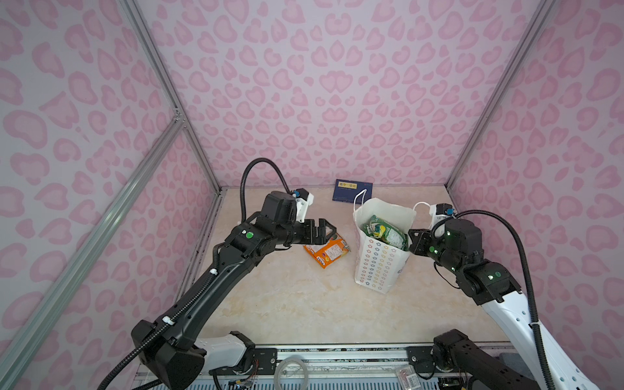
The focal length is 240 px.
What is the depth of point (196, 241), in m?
1.079
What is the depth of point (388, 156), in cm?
113.9
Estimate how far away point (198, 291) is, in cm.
42.6
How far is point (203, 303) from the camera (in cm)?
41.9
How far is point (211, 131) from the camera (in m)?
1.017
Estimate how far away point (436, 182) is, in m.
1.268
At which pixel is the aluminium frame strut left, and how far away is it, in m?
(176, 126), 0.882 m
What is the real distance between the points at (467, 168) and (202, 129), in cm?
119.0
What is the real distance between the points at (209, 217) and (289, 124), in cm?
58.5
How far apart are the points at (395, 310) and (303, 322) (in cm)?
32.5
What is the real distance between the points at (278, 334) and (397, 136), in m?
0.906
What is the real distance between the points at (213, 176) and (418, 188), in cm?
102.2
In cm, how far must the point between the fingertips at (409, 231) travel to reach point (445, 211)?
13.8
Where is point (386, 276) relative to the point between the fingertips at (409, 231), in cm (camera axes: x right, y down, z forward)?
-4.9, 15.6, 7.1
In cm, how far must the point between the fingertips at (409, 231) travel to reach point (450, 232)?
20.6
